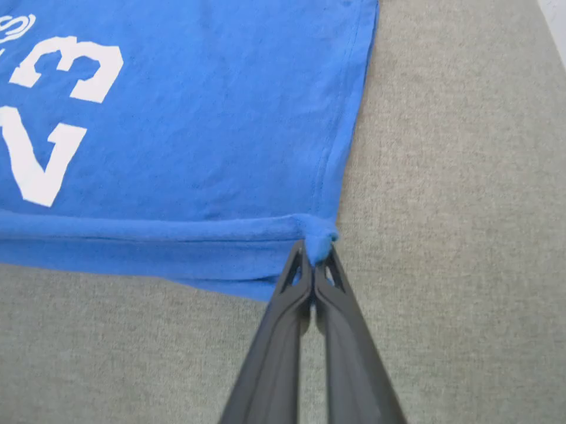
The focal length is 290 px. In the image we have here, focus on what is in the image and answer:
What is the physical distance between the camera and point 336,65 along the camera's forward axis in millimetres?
209

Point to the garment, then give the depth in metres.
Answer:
(174, 117), 0.203 metres

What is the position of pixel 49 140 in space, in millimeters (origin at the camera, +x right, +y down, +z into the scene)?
(-157, -48, 207)

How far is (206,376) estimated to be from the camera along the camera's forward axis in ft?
0.540

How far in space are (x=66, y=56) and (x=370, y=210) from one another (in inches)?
10.13

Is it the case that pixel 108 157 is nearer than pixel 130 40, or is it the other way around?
pixel 108 157

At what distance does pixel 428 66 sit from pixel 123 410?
0.984ft

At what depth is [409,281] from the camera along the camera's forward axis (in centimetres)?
16.1

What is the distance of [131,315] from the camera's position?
17.7cm

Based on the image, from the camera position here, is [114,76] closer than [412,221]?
No

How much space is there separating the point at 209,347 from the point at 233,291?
3.4 cm

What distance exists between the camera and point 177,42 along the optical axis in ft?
0.750

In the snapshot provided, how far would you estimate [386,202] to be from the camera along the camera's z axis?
17.5 cm

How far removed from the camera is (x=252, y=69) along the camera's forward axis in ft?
0.699

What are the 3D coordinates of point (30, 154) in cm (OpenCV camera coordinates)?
(-16.8, -3.8, 20.5)

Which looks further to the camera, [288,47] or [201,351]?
[288,47]

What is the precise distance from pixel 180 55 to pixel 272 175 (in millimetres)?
125

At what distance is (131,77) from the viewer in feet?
0.718
